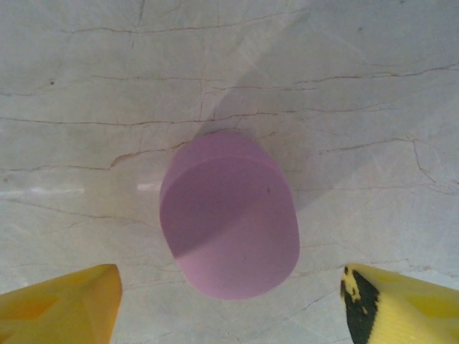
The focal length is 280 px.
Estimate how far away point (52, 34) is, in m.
0.075
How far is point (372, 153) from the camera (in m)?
0.108
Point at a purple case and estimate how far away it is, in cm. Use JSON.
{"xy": [229, 222], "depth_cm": 8.2}
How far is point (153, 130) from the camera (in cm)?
9.2
